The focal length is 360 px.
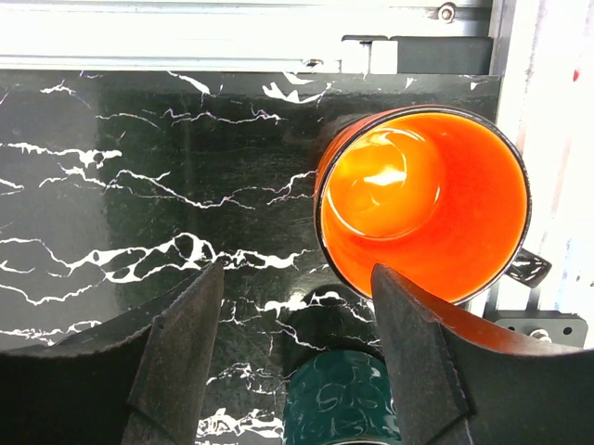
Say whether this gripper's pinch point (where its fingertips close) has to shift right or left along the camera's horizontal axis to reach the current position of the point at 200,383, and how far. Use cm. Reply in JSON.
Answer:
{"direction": "left", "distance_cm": 3.1}

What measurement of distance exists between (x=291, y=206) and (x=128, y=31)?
5.51 inches

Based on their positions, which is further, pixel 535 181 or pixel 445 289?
pixel 535 181

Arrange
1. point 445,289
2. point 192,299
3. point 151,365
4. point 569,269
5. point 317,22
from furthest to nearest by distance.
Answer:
point 569,269 → point 317,22 → point 445,289 → point 192,299 → point 151,365

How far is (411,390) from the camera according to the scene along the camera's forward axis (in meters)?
0.099

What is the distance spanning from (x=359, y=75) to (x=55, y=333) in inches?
10.81

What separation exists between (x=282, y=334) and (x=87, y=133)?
0.604ft

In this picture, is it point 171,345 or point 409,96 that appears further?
point 409,96

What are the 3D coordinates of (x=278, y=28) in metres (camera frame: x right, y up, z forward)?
(-0.013, 0.115, 0.210)

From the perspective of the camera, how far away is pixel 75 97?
21.7cm

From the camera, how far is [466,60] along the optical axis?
218 mm

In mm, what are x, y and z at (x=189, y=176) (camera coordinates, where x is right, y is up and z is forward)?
(-70, 32, 230)

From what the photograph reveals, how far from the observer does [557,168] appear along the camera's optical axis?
0.749 feet

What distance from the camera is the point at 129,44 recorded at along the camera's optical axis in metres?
0.211

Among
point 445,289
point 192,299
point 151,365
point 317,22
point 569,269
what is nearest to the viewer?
point 151,365

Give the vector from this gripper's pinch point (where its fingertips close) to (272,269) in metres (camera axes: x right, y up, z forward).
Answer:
(-0.017, -0.010, 0.098)

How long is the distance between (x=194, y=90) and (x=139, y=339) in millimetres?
178

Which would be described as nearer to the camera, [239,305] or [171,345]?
[171,345]

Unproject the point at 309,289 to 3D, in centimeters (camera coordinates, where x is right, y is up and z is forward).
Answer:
(0.6, -4.4, 25.2)

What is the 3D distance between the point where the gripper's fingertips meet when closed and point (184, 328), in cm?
5.8

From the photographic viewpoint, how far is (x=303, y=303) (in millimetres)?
254

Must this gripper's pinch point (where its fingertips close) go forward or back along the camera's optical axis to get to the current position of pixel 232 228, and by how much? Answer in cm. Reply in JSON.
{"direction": "forward", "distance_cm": 9.0}

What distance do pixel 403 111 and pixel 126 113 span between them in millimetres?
169

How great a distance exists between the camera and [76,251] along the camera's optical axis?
0.244 metres

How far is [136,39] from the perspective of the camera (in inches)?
8.26

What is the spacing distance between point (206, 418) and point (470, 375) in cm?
27.0

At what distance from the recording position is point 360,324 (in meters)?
0.259
